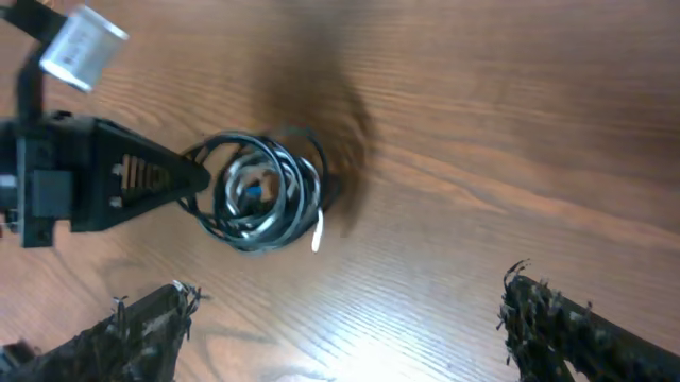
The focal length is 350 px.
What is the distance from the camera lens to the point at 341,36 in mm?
377

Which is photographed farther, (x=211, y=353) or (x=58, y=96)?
(x=58, y=96)

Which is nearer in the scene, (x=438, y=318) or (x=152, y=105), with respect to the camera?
(x=438, y=318)

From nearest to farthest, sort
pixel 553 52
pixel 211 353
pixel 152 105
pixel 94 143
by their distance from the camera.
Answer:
pixel 94 143 < pixel 553 52 < pixel 211 353 < pixel 152 105

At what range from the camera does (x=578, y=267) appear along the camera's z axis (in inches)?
9.67

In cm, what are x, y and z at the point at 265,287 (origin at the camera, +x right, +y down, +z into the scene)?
(-7.5, 10.2, 35.9)

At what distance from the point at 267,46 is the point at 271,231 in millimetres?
258

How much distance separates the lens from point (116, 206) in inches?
8.35

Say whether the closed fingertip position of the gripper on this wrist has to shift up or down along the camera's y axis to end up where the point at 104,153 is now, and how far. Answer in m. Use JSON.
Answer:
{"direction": "up", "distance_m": 0.056}

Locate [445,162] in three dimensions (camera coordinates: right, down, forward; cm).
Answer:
(9.5, -2.3, 30.1)

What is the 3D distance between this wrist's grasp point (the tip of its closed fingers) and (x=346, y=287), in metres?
0.232

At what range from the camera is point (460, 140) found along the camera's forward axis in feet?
0.982

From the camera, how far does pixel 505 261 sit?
26.7 centimetres

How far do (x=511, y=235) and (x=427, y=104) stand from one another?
5.34 inches

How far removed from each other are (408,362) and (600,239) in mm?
173

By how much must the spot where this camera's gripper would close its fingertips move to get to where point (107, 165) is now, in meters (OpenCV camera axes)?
(-0.135, -0.049, 0.107)

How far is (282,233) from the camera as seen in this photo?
28.1 cm

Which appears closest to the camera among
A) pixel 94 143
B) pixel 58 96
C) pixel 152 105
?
pixel 94 143

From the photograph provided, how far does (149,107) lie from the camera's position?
0.507 meters

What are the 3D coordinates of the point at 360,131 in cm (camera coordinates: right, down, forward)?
(2.4, -5.8, 34.4)

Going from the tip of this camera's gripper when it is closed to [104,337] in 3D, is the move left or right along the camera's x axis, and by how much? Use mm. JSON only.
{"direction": "left", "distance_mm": 44}

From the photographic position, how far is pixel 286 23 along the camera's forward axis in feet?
1.368

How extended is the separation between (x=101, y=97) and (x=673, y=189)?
72.4cm

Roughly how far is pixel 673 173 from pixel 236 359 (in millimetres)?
403

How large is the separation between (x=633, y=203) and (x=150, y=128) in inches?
21.69

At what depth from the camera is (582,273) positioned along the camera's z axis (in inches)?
9.60

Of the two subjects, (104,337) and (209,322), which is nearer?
(104,337)
